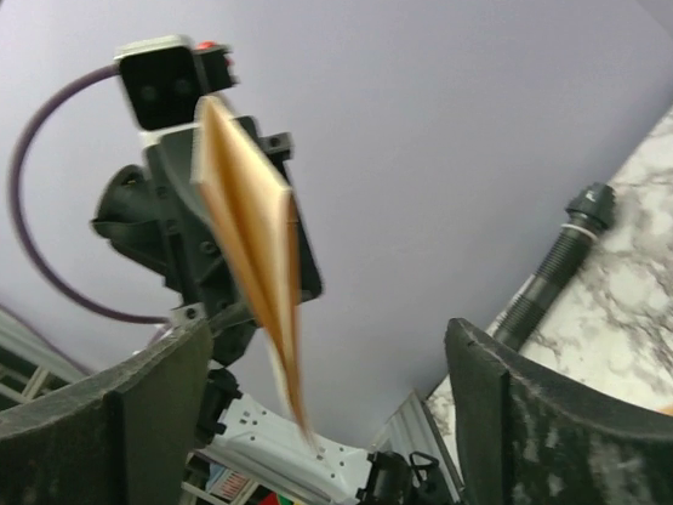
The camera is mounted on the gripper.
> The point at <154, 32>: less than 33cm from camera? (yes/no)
no
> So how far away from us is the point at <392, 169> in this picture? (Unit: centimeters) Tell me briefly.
Looking through the camera, the point at <392, 169> is about 81cm away.
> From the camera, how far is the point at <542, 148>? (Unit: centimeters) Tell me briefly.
Looking through the camera, the point at <542, 148> is about 81cm away.
